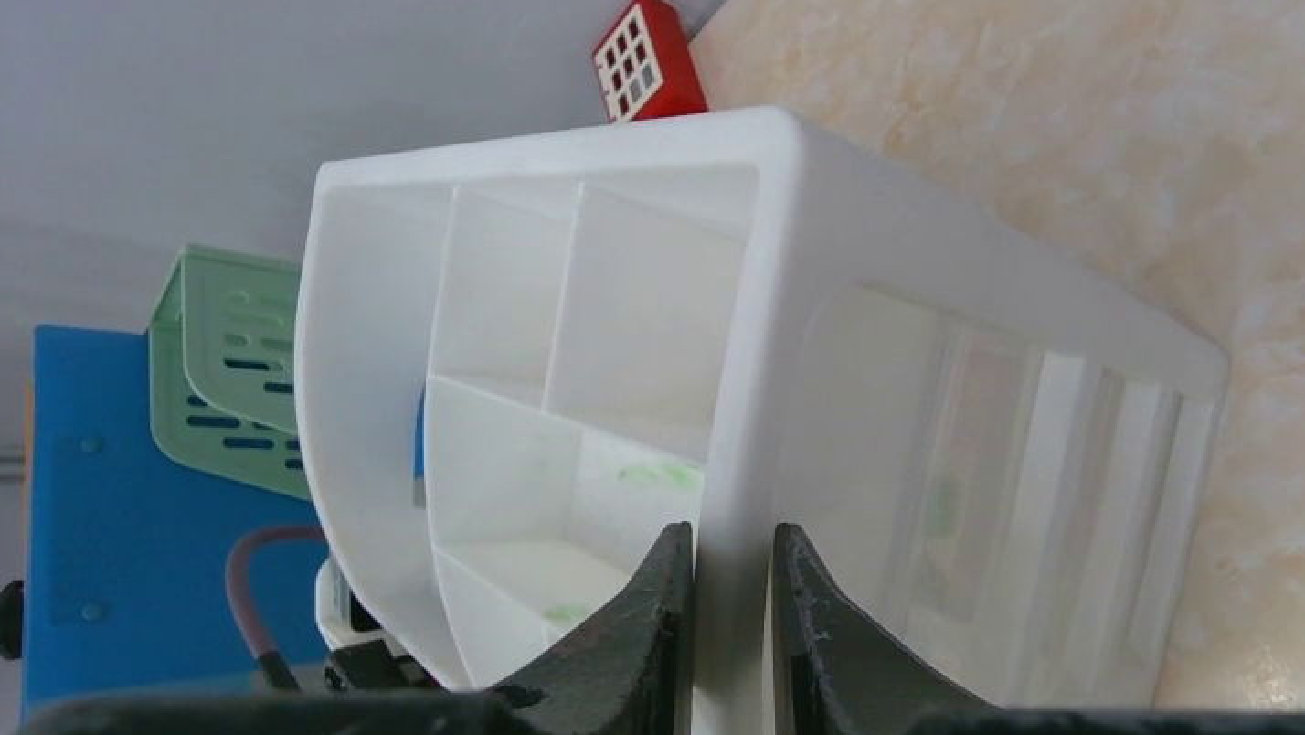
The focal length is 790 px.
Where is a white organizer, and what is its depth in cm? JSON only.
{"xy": [752, 340], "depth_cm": 12.8}
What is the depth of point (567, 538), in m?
0.284
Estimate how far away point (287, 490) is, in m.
0.448
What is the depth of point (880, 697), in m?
0.071
